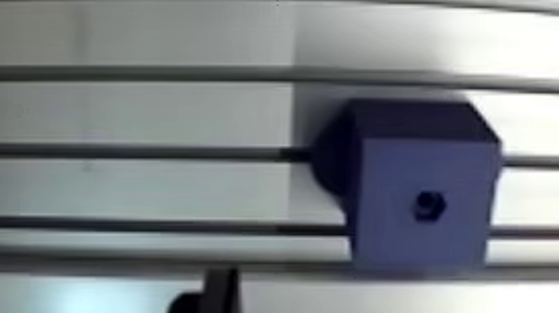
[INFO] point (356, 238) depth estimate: 42.0 centimetres
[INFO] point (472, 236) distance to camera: 41.7 centimetres
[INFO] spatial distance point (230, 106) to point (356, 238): 11.0 centimetres
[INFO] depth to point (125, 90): 45.7 centimetres
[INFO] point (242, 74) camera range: 46.1 centimetres
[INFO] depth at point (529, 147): 47.4 centimetres
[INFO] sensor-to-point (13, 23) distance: 44.1 centimetres
